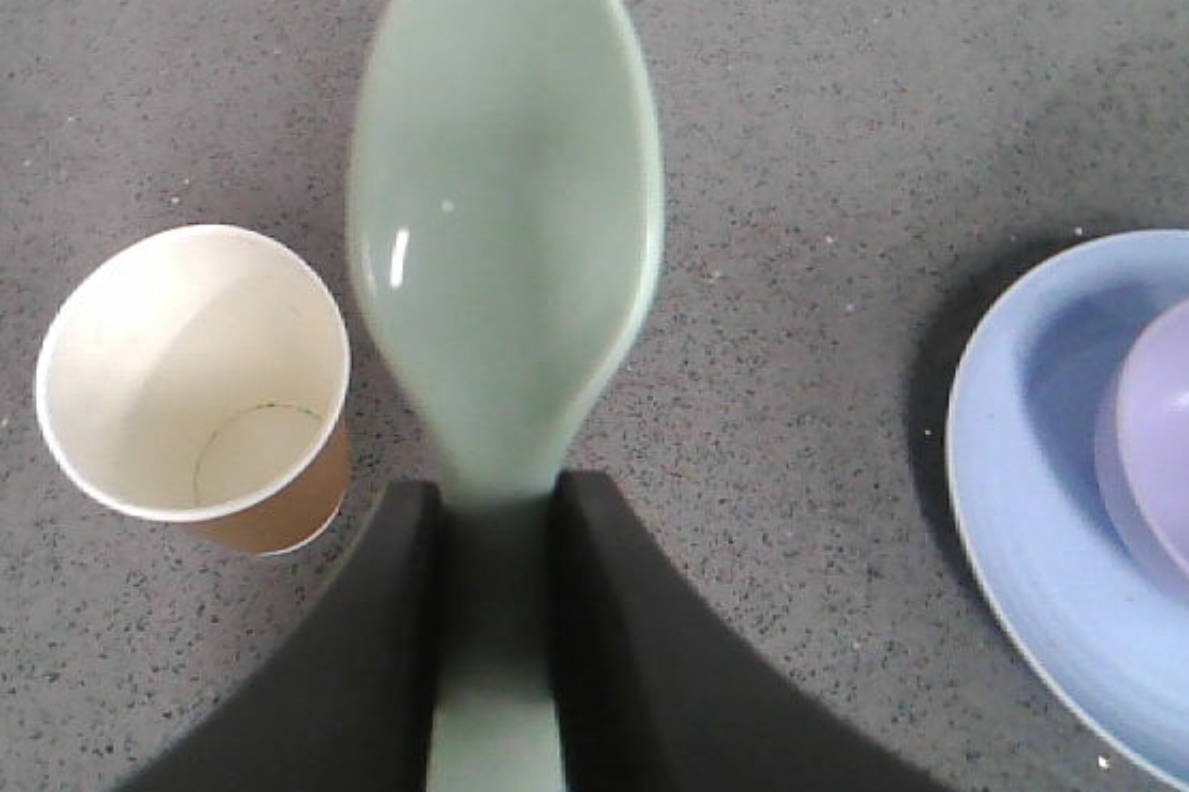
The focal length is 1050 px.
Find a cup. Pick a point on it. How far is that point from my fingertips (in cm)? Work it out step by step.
Where the fingertips would meet: at (492, 542), depth ≈ 12.0 cm
Cup: at (193, 364), depth ≈ 37.9 cm
Ahead = object depth − fingertip depth = 37.9 − 12.0 = 25.9 cm
Right of the fingertips ≈ -10.7 cm
Down from the fingertips ≈ 0.1 cm
Total distance = √(ahead² + right² + down²) = √(25.9² + (-10.7)² + 0.1²) = 28.0 cm
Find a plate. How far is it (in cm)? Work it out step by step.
Location: (1106, 638)
Edges: (1073, 249), (1073, 709)
Size in the image = 709 − 249 = 460 px
Physical size ≈ 17.9 cm
Distance from the camera = focal length × physical size ÷ size in the image = 1050 × 17.9 ÷ 460 = 40.9 cm
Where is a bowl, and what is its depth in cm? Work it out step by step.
Location: (1149, 412)
Edges: (1147, 326), (1147, 574)
Size in the image = 574 − 326 = 248 px
Physical size ≈ 9.0 cm
Distance from the camera = focal length × physical size ÷ size in the image = 1050 × 9.0 ÷ 248 = 38.1 cm
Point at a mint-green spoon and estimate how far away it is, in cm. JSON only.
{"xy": [506, 161], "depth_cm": 12.3}
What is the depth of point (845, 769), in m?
0.064
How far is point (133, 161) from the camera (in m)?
0.482
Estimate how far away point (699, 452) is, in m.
0.423
